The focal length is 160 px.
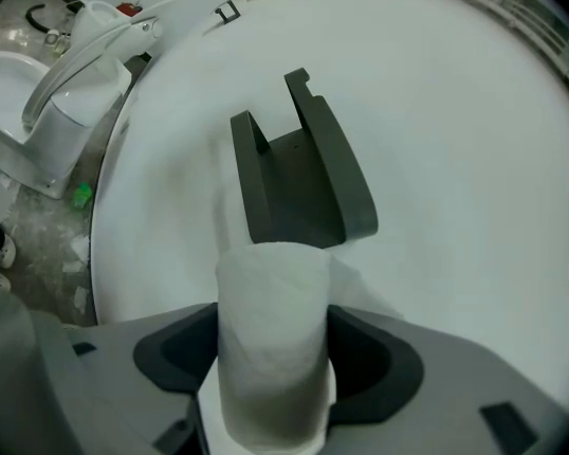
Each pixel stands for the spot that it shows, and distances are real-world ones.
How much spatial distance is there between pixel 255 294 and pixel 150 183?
1.227 ft

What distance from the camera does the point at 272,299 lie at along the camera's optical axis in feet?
0.238

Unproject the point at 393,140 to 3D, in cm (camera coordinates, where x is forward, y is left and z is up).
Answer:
(18.0, -15.1, 11.8)

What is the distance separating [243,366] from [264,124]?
0.298 m

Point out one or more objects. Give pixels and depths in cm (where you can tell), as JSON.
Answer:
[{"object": "black wall holder", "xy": [296, 175]}, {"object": "fresh toilet paper roll", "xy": [272, 364], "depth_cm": 6.4}]

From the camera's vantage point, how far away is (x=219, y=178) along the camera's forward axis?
24.7 cm

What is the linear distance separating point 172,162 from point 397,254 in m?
0.410

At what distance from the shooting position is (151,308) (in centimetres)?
25.2

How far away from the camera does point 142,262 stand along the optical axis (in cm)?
26.8

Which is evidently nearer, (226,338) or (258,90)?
(226,338)

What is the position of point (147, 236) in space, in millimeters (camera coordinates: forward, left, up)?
(269, 289, -19)

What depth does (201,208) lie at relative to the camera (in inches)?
9.87

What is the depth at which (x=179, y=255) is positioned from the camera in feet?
0.830

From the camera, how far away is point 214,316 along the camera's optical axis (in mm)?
75

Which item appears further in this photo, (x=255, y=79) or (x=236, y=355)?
(x=255, y=79)

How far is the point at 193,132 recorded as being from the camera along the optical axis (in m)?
0.270

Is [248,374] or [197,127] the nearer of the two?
[248,374]

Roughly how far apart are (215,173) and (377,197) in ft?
0.809
